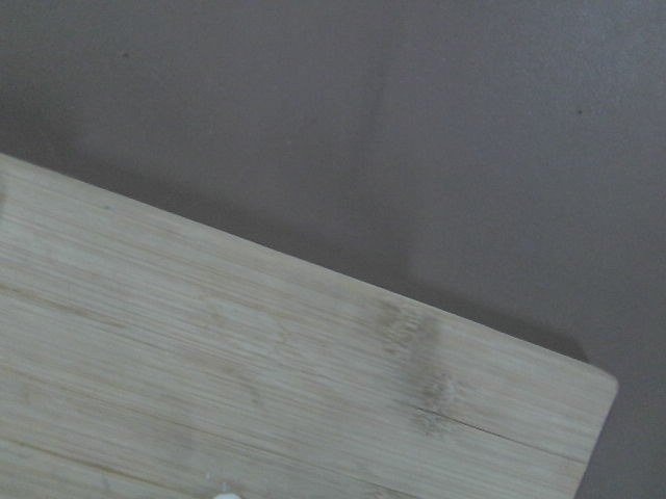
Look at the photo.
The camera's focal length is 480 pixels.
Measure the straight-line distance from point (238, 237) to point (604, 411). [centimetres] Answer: approximately 14.8 centimetres
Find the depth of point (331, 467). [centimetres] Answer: approximately 16.8 centimetres
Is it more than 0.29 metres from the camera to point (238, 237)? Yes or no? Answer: no
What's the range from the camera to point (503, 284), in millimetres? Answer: approximately 187 millimetres
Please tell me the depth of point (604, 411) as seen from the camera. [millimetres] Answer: approximately 179 millimetres
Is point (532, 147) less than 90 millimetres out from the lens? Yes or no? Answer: no
